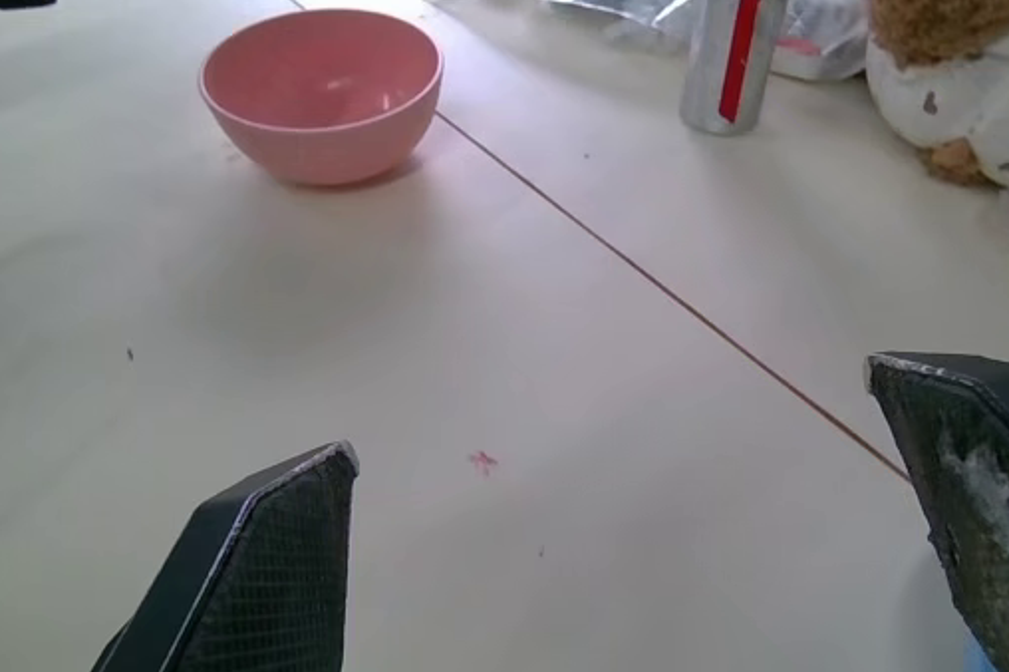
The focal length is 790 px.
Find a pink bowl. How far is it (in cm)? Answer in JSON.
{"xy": [326, 96], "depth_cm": 46.6}
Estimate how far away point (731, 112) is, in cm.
45.1
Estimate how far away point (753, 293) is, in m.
0.37
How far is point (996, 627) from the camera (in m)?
0.07
